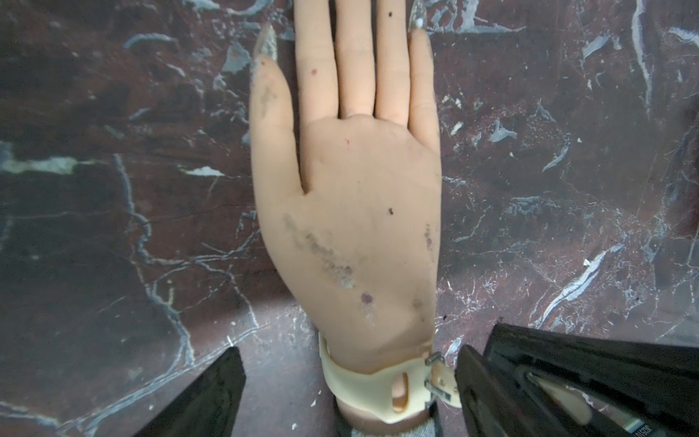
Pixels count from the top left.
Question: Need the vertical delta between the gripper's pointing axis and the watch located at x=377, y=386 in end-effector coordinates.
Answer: Down by 0.6 inches

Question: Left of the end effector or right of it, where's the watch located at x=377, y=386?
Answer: Right

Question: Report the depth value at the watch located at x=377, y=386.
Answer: 3.9 inches

